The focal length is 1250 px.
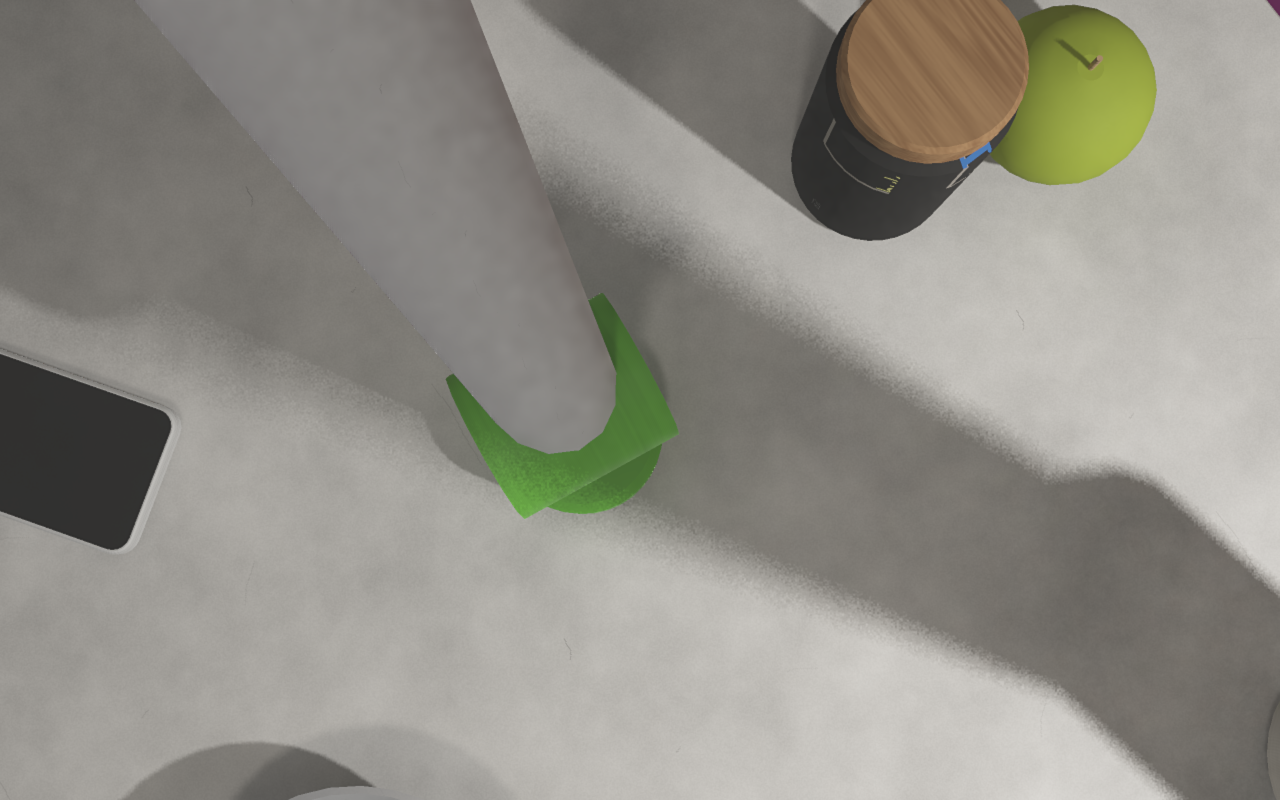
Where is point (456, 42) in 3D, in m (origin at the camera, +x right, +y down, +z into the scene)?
(-0.027, -0.052, 0.180)

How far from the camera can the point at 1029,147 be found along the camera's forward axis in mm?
521

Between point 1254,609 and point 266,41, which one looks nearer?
point 266,41

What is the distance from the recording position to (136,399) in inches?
21.84

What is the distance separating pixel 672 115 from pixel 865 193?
12.0cm

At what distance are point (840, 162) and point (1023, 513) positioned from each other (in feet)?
0.61

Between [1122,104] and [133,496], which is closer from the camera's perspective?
[1122,104]

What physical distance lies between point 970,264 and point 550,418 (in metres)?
0.29

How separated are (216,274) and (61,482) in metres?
0.11

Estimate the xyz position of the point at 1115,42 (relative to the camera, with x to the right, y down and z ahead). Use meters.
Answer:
(0.194, -0.146, 0.508)

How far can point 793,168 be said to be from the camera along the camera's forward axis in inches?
22.04

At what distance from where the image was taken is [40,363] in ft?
1.83

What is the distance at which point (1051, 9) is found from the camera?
525 millimetres

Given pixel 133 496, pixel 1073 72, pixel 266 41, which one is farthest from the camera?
pixel 133 496

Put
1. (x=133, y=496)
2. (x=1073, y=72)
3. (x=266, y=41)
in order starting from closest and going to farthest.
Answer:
(x=266, y=41) → (x=1073, y=72) → (x=133, y=496)

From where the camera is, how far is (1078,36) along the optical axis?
20.00 inches

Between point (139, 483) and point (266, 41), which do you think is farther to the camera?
point (139, 483)

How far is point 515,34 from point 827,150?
0.575 feet

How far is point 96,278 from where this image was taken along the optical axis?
0.57 metres

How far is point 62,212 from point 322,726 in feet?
0.86

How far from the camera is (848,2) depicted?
1.903 ft

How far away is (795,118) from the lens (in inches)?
22.62

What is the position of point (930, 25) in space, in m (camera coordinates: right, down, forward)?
(0.103, -0.133, 0.442)
